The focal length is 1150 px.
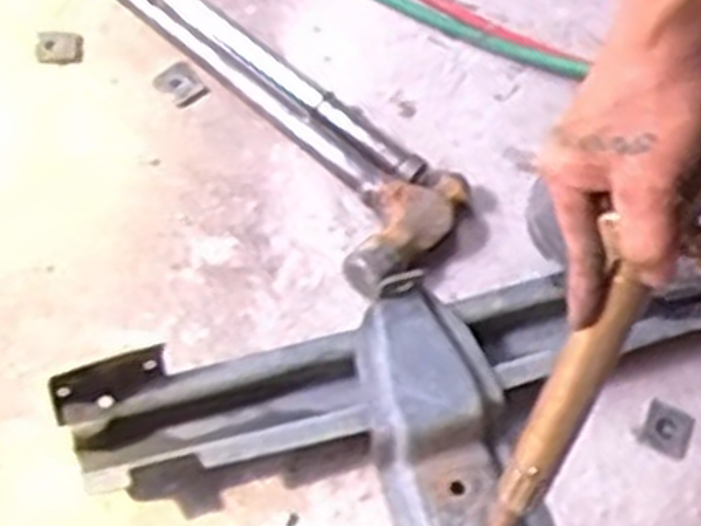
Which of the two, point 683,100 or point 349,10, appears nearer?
point 683,100

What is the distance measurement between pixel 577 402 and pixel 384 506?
22.7 cm

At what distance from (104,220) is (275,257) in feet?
0.432

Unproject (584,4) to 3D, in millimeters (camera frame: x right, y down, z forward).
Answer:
(207, -229, 999)

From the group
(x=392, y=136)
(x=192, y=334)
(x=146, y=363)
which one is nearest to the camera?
(x=146, y=363)

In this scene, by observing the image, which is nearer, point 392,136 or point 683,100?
point 683,100

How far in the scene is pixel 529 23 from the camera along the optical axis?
3.212ft

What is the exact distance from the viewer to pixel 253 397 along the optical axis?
0.776 metres

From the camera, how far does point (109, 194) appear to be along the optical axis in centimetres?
87.6

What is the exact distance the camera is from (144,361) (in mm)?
748

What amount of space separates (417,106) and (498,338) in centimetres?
22.2

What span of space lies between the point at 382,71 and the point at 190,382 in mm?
325

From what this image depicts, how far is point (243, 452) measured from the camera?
2.458ft

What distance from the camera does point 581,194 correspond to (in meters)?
0.527

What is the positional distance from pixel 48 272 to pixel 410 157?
0.932ft

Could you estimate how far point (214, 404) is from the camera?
769mm

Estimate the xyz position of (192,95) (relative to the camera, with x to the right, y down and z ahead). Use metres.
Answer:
(-0.127, -0.136, 0.920)

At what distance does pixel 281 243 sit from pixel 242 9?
8.66 inches

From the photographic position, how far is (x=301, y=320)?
83.4 centimetres

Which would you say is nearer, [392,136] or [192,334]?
[192,334]

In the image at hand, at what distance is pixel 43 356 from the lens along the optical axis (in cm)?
81.8

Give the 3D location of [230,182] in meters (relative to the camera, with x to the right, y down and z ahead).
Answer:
(-0.093, -0.062, 0.885)

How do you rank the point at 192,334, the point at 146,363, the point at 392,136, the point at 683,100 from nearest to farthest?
the point at 683,100, the point at 146,363, the point at 192,334, the point at 392,136
